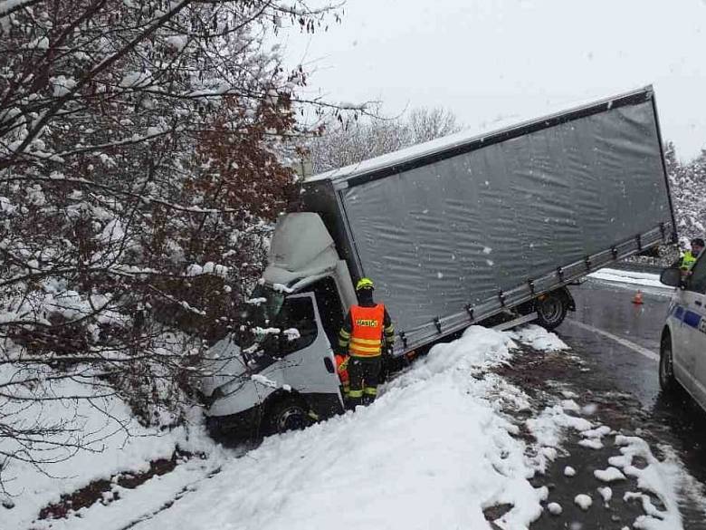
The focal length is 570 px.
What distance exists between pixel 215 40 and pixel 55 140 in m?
2.00

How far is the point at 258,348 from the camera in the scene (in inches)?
286

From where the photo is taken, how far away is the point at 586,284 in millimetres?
20036

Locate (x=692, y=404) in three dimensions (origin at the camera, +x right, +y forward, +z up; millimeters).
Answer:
(3682, 6172, -1510)

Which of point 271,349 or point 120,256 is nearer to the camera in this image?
point 120,256

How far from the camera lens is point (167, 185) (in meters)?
8.24

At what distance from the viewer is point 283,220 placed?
8449 millimetres

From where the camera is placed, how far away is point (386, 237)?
7.98 meters

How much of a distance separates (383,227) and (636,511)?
4.79 metres

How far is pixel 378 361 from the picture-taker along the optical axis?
7.25 metres

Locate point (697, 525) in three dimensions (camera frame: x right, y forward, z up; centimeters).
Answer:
(235, 389, -177)

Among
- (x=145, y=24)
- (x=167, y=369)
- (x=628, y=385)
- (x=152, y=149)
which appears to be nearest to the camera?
(x=145, y=24)

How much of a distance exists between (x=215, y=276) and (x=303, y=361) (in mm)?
2505

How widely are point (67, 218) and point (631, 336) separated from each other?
9221 mm

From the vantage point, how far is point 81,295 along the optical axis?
4.46m

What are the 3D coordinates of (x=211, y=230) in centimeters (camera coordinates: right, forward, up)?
(-208, 839, 50)

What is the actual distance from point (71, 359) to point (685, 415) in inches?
228

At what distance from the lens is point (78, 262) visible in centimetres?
383

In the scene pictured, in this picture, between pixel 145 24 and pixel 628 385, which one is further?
pixel 628 385

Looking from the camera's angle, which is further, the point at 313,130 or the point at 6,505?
the point at 6,505

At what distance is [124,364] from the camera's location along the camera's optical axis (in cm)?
388

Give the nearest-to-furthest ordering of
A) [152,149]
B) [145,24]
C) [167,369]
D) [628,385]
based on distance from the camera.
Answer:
[145,24] → [167,369] → [152,149] → [628,385]

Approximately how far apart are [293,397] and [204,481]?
1.48m
